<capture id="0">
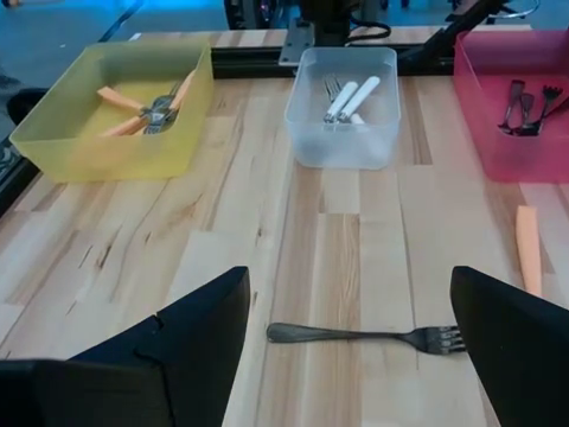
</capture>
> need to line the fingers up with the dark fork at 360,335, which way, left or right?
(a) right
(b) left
a
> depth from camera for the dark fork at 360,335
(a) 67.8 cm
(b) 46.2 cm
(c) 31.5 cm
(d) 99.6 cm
c
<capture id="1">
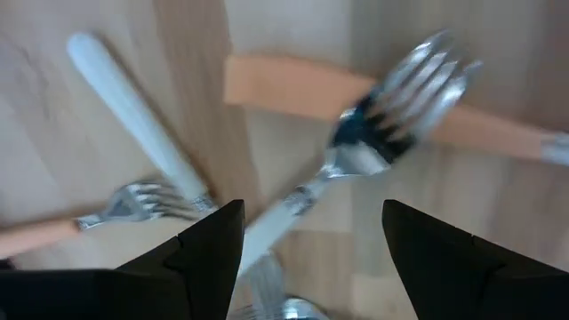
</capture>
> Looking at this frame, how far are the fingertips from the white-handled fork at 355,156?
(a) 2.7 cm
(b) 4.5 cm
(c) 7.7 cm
a
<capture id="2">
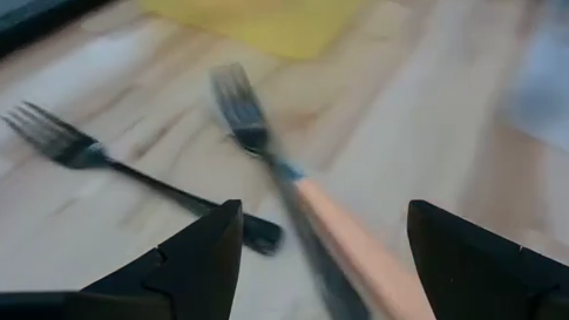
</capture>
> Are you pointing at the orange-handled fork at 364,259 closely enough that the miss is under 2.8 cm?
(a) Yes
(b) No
b
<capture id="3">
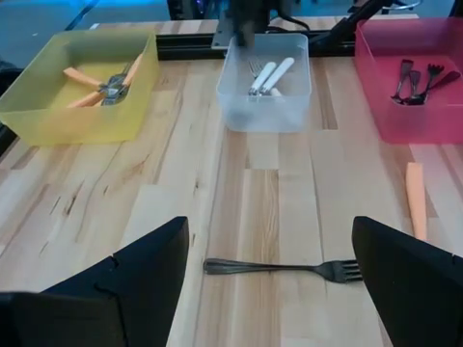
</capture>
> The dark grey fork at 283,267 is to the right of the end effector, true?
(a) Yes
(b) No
a
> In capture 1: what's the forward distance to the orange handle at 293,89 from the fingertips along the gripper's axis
1.5 cm
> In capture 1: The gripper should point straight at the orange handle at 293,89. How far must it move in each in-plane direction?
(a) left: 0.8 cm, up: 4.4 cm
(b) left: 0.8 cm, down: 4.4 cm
a
